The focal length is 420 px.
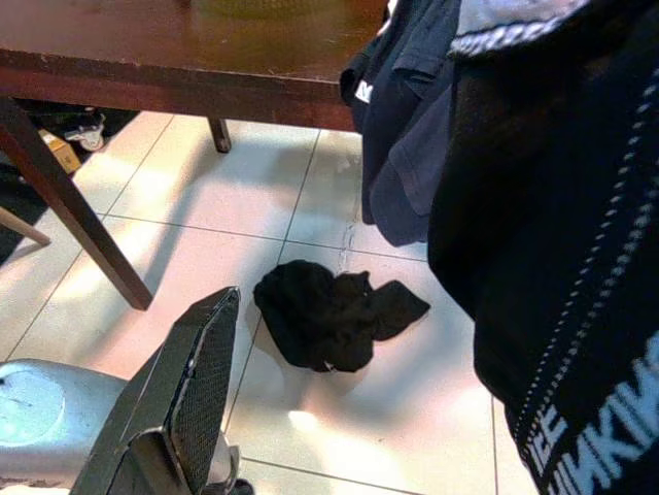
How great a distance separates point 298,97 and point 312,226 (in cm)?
70.2

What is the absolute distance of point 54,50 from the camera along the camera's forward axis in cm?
48.4

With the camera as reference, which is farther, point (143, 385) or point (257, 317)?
point (257, 317)

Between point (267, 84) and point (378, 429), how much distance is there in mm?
677

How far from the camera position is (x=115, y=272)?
0.879m

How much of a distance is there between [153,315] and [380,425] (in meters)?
0.580

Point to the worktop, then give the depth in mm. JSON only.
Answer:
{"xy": [155, 52], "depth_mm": 486}

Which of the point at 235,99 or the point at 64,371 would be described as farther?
the point at 235,99

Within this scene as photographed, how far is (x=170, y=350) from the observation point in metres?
0.084

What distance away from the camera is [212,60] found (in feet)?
1.564

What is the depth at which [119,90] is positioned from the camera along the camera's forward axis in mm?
504

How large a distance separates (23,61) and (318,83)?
347 mm

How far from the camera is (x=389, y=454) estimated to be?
0.799m

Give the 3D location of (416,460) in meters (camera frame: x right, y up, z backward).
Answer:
(0.169, -0.415, -0.787)

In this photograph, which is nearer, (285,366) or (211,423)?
(211,423)

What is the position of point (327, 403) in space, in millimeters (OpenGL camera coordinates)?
(1, -336, -862)

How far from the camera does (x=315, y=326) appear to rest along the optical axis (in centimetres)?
91.7

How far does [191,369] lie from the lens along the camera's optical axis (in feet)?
0.261
